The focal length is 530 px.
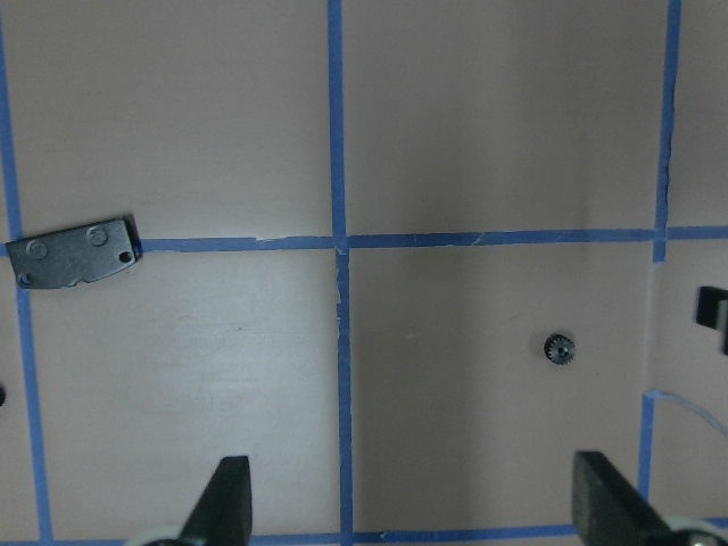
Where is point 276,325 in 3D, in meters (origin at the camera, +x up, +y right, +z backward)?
(-0.039, -0.069, -0.403)

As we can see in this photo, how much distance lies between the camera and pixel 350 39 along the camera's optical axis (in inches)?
14.79

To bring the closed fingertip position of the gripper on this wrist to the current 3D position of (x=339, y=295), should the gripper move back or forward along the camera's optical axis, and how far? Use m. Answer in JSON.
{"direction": "forward", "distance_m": 0.241}

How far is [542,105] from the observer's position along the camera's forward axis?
0.39 m

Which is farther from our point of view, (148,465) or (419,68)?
(148,465)

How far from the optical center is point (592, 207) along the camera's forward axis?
1.301ft

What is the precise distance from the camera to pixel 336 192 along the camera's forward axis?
39.0cm

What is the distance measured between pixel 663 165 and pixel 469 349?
200mm

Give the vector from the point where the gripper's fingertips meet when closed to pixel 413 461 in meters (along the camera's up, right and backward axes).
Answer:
(-0.091, 0.025, -0.261)

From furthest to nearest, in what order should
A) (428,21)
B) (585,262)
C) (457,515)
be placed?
(457,515)
(585,262)
(428,21)

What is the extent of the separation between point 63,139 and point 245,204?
5.41 inches

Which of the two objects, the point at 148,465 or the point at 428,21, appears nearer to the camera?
the point at 428,21

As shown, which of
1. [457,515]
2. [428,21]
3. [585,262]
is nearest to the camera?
[428,21]

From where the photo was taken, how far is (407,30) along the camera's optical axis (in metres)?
0.38

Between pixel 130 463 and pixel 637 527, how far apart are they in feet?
1.32

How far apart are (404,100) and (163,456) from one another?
330mm

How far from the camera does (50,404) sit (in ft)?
1.34

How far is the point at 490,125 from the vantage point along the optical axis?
0.39 metres

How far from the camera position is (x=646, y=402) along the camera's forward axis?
41.9cm

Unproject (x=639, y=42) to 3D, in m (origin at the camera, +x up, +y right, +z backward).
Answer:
(0.169, 0.198, -0.381)

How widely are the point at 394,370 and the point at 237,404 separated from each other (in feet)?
0.41

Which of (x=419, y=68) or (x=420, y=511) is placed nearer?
(x=419, y=68)

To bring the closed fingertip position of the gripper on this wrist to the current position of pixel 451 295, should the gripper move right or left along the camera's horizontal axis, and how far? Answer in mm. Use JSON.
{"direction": "right", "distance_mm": 52}

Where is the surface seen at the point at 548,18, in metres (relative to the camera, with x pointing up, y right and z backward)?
(0.184, 0.130, -0.377)

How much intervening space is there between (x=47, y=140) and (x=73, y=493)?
0.897 ft

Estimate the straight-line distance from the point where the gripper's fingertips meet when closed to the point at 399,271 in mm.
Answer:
247

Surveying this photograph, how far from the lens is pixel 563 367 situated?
41.4cm
